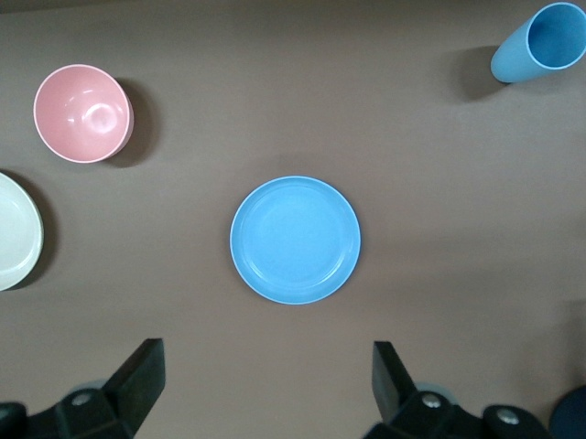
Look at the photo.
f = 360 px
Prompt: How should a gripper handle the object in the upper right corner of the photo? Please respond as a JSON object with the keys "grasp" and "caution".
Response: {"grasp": "Close the fingers gently around the outer wall, or pinch one side of the rim.", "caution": "Avoid squeezing hard or knocking it over."}

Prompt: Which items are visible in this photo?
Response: The photo shows a pink bowl, a partly visible white dish, a blue plate, a blue cup, a dark round object at the lower right edge, and two black gripper fingers.

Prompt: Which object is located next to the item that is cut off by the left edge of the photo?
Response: The pink bowl

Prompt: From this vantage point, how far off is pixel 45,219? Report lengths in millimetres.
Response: approx. 562 mm

